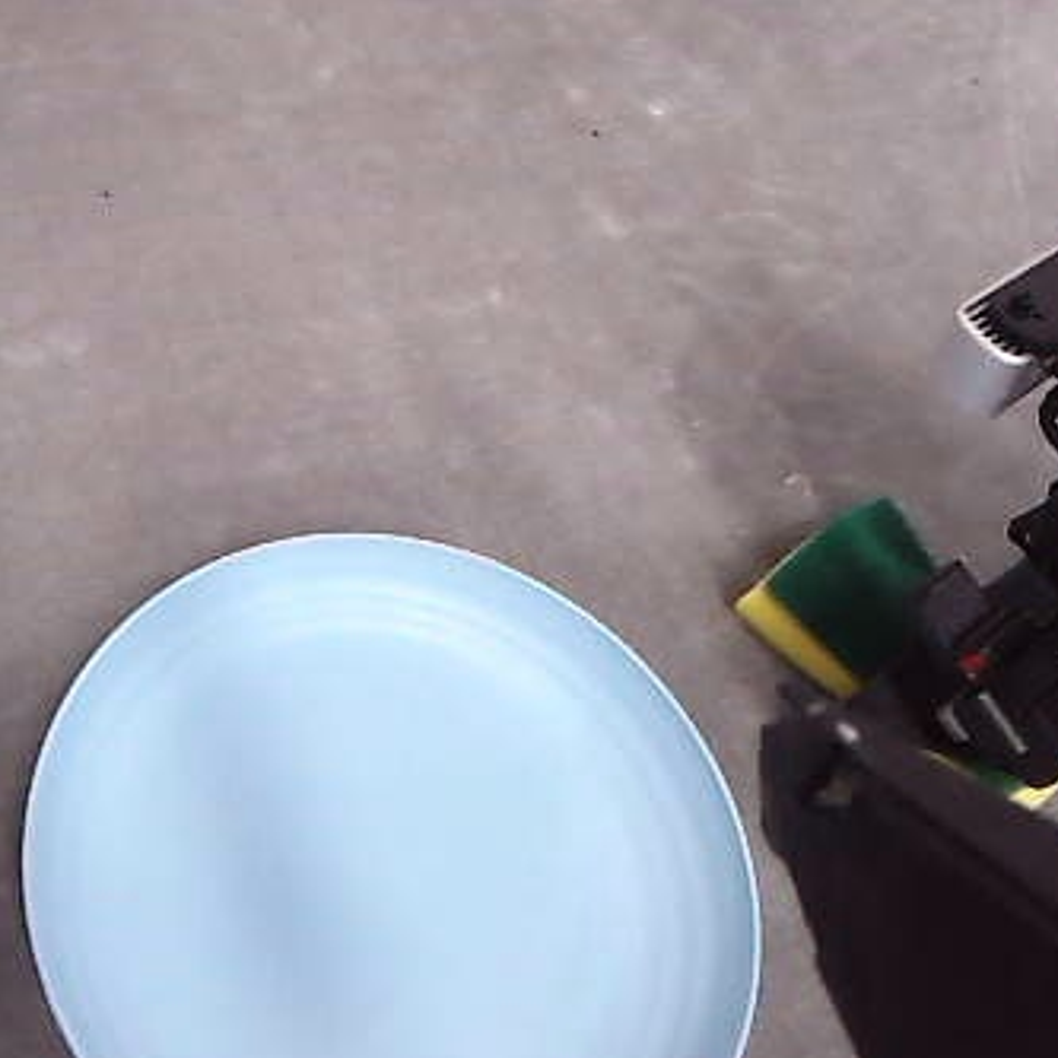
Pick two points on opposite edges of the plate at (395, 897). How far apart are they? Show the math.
Physical size ≈ 20.3 cm
Edges: (23, 870), (751, 870)
Size in pixels = 751 - 23 = 728 px
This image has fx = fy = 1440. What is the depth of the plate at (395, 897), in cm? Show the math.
Distance from the camera = focal length * physical size / size in pixels = 1440 * 20.3 / 728 = 40.2 cm
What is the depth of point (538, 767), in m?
0.439
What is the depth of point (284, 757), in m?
0.425
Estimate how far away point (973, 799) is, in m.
0.106
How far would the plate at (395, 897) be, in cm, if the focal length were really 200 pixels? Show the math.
Distance from the camera = focal length * physical size / size in pixels = 200 * 20.3 / 728 = 5.6 cm
